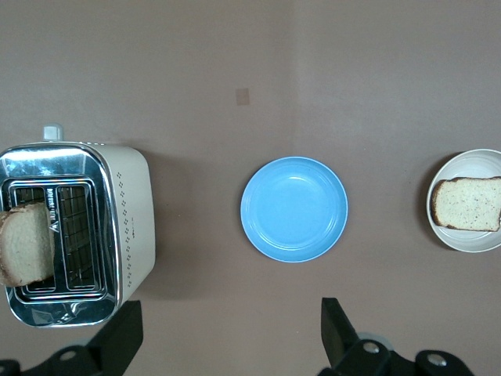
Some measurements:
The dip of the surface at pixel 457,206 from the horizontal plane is 1 degree.
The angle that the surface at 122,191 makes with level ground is 88 degrees.
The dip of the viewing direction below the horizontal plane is 84 degrees.
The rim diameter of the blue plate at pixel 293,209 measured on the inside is 0.184m.
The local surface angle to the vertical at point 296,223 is 88 degrees.
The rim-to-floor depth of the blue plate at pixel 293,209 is 0.013m.
